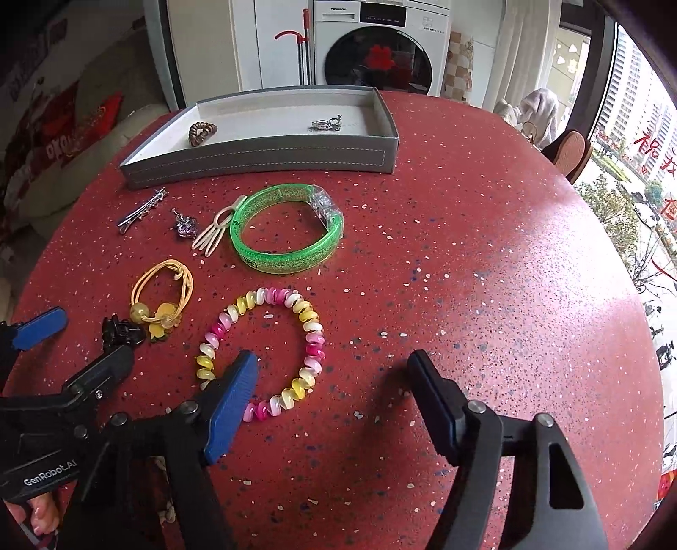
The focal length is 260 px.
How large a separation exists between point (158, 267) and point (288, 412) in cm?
12.6

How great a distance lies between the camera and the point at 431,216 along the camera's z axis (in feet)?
0.602

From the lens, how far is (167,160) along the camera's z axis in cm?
19.3

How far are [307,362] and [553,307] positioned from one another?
17.5 cm

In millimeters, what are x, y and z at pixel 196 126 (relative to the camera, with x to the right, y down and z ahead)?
(-177, -213, 259)

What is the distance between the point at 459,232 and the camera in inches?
6.87

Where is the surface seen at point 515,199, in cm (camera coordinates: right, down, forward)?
(18.7, -9.1, 20.5)

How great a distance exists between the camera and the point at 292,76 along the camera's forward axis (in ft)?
3.041

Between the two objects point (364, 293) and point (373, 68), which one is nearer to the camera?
point (364, 293)

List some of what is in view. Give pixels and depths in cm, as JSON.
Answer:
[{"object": "small silver charm", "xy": [185, 224], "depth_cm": 17.2}, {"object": "cream fork-shaped clip", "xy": [214, 235], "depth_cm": 16.9}, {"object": "grey tray", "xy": [262, 163], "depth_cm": 20.7}, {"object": "silver barrette", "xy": [142, 209], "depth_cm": 18.8}, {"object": "speckled red table", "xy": [487, 237], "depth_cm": 17.3}, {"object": "silver trinket", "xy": [326, 123], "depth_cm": 25.8}]

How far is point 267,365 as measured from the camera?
0.406 feet

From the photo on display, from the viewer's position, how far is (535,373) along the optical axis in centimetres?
11.5

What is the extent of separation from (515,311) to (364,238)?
0.113 metres

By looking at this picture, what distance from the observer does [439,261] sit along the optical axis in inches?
6.27

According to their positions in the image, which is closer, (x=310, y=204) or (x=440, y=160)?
(x=310, y=204)

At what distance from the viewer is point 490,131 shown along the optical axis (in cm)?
31.4

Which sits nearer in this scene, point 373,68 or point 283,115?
point 283,115

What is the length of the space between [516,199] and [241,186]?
268 millimetres
